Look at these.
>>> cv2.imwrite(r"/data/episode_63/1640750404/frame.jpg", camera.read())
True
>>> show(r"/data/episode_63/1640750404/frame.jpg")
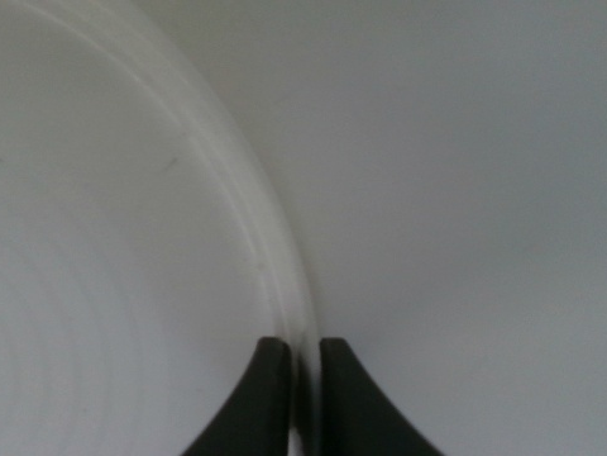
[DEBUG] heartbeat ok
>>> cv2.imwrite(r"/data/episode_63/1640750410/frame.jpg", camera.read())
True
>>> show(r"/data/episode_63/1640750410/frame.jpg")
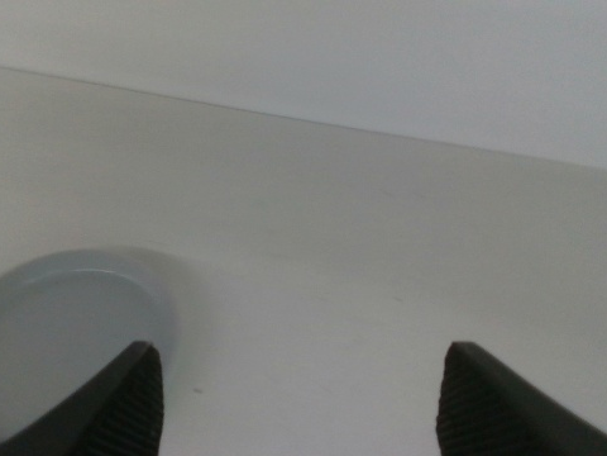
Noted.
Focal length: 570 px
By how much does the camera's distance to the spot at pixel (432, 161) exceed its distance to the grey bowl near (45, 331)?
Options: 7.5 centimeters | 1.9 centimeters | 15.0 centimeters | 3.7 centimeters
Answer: 15.0 centimeters
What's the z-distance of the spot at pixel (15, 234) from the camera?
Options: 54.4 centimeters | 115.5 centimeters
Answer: 54.4 centimeters
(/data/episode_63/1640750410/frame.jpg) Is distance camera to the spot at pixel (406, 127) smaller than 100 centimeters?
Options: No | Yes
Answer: Yes
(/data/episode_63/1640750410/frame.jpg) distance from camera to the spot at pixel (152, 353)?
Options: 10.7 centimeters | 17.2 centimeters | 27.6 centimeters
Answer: 10.7 centimeters
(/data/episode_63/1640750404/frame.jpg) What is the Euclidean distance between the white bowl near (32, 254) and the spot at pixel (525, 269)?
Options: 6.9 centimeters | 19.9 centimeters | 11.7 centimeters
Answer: 11.7 centimeters
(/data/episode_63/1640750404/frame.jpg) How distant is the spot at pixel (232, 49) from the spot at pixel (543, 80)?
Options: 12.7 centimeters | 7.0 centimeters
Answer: 7.0 centimeters
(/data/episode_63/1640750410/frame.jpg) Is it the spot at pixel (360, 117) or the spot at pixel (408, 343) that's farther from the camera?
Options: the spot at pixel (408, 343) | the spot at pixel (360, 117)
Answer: the spot at pixel (360, 117)
